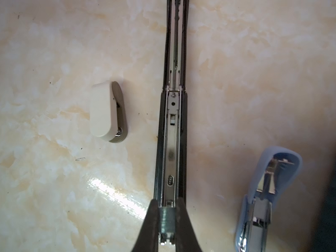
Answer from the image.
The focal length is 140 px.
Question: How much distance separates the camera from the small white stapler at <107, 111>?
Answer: 14 cm

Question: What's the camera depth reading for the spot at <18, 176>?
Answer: 18 cm

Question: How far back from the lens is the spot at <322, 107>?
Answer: 16 cm

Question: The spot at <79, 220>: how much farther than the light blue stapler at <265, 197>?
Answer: 3 cm

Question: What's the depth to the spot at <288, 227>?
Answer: 15 cm

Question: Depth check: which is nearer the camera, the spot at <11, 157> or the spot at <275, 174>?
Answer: the spot at <275, 174>

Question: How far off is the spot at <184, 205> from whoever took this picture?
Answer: 8 cm

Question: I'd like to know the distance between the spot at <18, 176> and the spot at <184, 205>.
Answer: 22 cm

